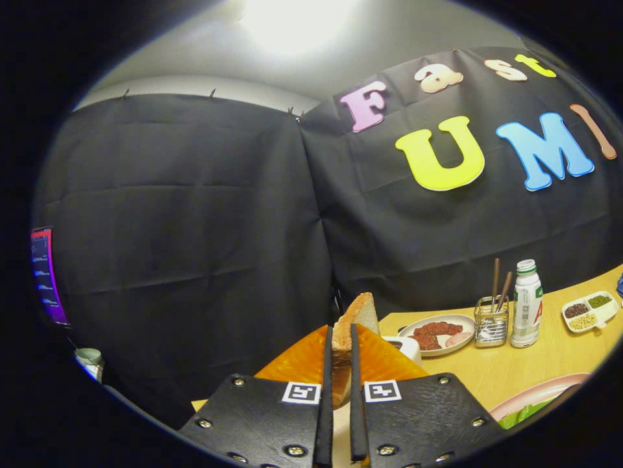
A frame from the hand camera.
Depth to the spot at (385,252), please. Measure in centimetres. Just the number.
78.9
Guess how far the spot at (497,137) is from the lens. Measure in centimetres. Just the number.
44.9
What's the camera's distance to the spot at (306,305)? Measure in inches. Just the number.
32.4
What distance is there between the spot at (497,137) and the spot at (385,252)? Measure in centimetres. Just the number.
69.0
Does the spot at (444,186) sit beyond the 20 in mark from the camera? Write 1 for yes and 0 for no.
1
